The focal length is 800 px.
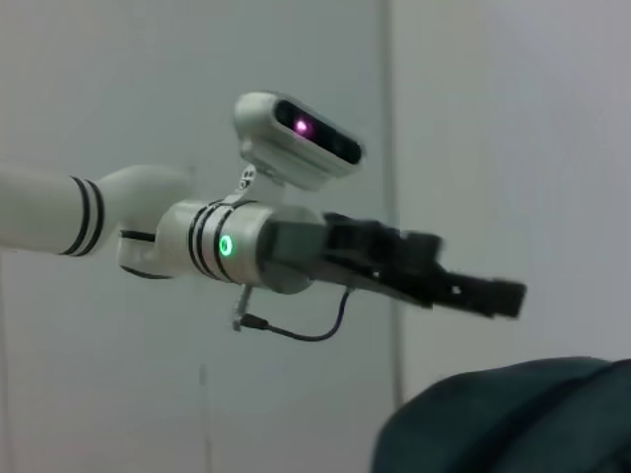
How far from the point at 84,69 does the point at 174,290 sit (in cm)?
42.9

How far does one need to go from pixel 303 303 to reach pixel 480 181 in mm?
496

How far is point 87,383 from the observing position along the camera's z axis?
1451mm

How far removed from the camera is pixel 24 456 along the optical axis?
1.454m

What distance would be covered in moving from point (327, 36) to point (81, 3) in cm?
44.4

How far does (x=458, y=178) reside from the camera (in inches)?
46.22

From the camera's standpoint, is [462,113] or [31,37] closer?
[462,113]

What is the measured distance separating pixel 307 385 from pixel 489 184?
59.8cm

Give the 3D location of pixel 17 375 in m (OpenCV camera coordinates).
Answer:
(-0.542, 0.253, 1.446)

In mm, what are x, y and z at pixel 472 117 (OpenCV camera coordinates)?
(216, -164, 1128)

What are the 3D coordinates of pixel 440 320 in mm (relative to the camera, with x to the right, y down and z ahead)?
(193, 131, 1250)

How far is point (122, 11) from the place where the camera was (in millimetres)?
1447

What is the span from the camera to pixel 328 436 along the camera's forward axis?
147.2 cm

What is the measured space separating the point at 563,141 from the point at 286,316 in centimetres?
71.2

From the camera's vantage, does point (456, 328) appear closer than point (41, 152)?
Yes

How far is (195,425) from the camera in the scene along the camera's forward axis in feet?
4.795

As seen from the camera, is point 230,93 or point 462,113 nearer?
point 462,113

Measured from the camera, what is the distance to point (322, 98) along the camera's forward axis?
1466mm

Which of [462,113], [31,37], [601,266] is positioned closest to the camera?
[601,266]

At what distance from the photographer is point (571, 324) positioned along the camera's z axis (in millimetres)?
883

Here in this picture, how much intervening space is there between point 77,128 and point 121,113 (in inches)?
3.27

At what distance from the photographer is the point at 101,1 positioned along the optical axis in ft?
4.741

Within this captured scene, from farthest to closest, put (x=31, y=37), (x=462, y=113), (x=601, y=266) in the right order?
(x=31, y=37)
(x=462, y=113)
(x=601, y=266)
